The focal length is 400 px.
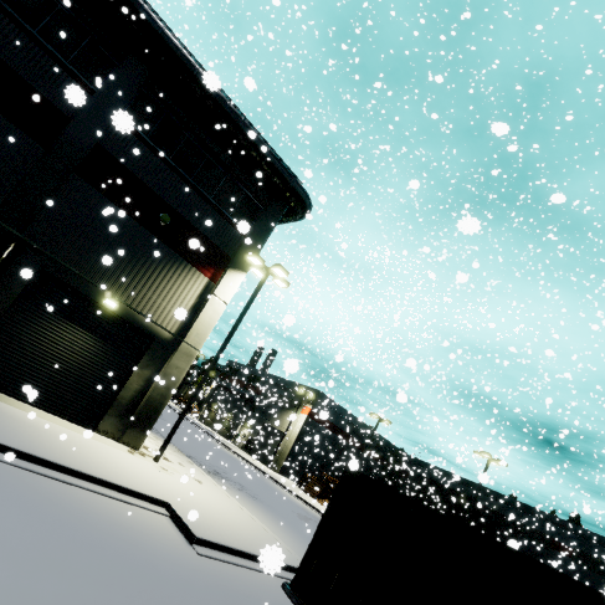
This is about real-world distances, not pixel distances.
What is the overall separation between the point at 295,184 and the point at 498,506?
49.7m

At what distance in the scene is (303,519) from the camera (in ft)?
79.8

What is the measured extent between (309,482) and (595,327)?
3718cm

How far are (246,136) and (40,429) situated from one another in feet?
44.9

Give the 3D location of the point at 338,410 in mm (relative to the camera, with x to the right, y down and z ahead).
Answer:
(4474, 14011, 50729)

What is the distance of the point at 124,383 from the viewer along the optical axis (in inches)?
623

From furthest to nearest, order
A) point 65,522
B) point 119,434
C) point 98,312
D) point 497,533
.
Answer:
1. point 497,533
2. point 119,434
3. point 98,312
4. point 65,522

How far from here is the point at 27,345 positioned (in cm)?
1387

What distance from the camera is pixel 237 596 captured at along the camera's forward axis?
28.0ft

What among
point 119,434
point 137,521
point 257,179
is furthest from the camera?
point 257,179

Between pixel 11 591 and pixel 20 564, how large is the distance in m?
0.72

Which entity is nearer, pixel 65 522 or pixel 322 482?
pixel 65 522

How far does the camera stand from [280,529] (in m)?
17.7

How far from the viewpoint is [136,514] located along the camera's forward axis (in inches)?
390

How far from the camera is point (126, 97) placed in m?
15.3

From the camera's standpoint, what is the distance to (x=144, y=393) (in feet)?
53.5

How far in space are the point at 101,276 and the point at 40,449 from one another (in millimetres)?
7177

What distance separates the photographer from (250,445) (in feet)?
167

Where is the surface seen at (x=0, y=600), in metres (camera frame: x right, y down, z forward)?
(-3.85, 3.79, 4.63)

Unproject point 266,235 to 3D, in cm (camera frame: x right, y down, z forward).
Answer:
(-184, -324, 1964)

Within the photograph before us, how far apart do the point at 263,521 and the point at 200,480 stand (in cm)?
351

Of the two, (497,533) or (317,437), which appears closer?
(317,437)

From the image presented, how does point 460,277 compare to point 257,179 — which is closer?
point 460,277
